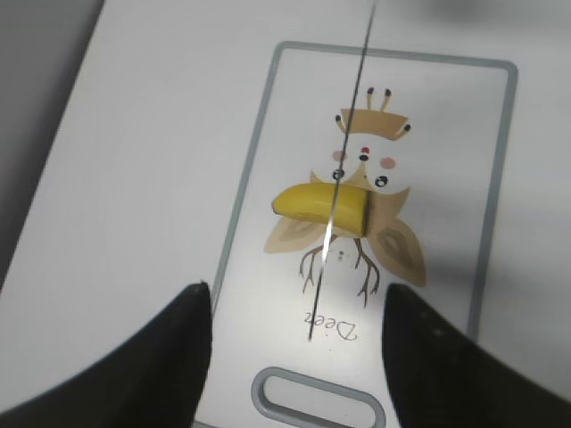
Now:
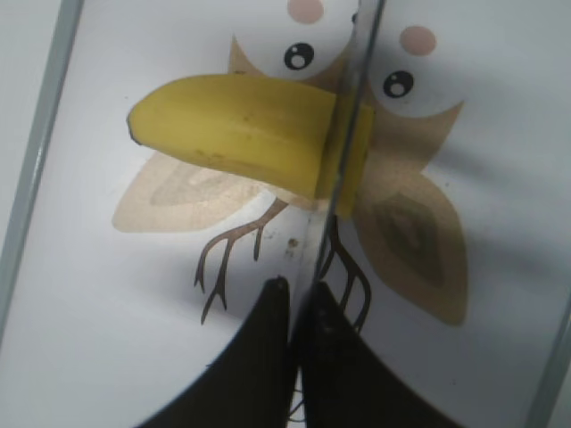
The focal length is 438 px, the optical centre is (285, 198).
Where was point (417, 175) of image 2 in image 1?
[394, 218]
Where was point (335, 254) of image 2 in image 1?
[361, 257]
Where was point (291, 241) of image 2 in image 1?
[340, 252]
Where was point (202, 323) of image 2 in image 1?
[303, 292]
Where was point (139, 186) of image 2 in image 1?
[274, 233]
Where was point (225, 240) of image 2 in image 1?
[311, 254]
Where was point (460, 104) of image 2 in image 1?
[410, 187]
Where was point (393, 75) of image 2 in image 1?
[379, 178]
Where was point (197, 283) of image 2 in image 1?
[300, 274]
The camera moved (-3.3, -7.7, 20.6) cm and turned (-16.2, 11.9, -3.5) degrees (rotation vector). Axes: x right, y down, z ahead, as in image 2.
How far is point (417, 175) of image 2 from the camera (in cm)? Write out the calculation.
Match in image 1: (394, 218)
Lens distortion: small
With the camera's turn undone = (394, 218) rotated by (16.2, -11.9, 3.5) degrees = (304, 97)
Parallax in x = 304 - 417 = -113 px
Pixels from centre = 304 - 285 = 19 px
Depth = (focal length × move right - pixels from centre × move ahead) / parallax = (438 × (-3.3) - 19 × 20.6) / (-113) = (-1445.4 - 391.4) / (-113) = -1836.8 / (-113) = 16.3 cm
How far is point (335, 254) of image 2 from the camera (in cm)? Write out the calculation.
Match in image 1: (361, 257)
Lens distortion: small
With the camera's turn undone = (361, 257) rotated by (16.2, -11.9, 3.5) degrees = (269, 134)
Parallax in y = 134 - 254 = -120 px
Pixels from centre = 134 - 198 = -64 px
Depth = (focal length × move down - pixels from centre × move ahead) / parallax = (438 × (-7.7) - (-64) × 20.6) / (-120) = (-3372.6 - (-1318.4)) / (-120) = -2054.2 / (-120) = 17.1 cm
